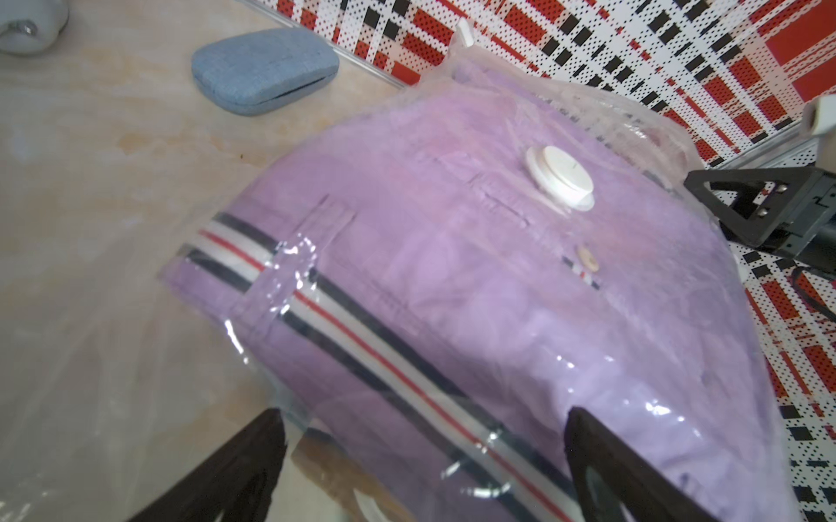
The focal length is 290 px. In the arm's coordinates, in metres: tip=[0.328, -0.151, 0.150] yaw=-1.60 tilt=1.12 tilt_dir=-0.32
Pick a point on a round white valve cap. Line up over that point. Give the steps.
Round white valve cap: at (561, 176)
Where the gripper would land: (408, 424)
Error right in the image ~ 0.069 m
Error up in the image ~ 0.113 m
Image right, in the arm's axes = (cos(yaw), sin(yaw)) = (cos(-1.60), sin(-1.60)) = (-0.029, -1.000)
Image up, in the arm's axes = (-sin(yaw), cos(yaw)) = (1.000, -0.029)
Move = error right * image right + error up * image up = 0.069 * (-0.029, -1.000) + 0.113 * (1.000, -0.029) = (0.111, -0.072) m
New position = tip + move = (0.328, -0.151) + (0.111, -0.072) = (0.439, -0.223) m
Distance to move = sqrt(0.111**2 + (-0.072)**2) = 0.132 m
Lined up already (within 0.02 m)? 0.132 >= 0.02, so no
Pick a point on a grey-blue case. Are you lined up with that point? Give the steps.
Grey-blue case: at (254, 71)
Where the gripper would land: (408, 424)
Error right in the image ~ -0.115 m
Error up in the image ~ 0.269 m
Image right, in the arm's axes = (cos(yaw), sin(yaw)) = (cos(-1.60), sin(-1.60)) = (-0.029, -1.000)
Image up, in the arm's axes = (-sin(yaw), cos(yaw)) = (1.000, -0.029)
Move = error right * image right + error up * image up = -0.115 * (-0.029, -1.000) + 0.269 * (1.000, -0.029) = (0.272, 0.107) m
New position = tip + move = (0.328, -0.151) + (0.272, 0.107) = (0.600, -0.044) m
Distance to move = sqrt(0.272**2 + 0.107**2) = 0.292 m
Lined up (within 0.02 m)? 0.292 >= 0.02, so no
